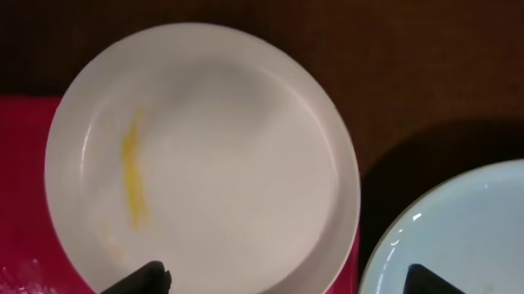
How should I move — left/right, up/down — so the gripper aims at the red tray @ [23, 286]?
8 inches to the left; 5 inches down.
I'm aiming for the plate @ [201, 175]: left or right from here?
Left.
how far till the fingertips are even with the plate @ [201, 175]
5 inches.
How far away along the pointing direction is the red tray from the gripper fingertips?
4 inches.
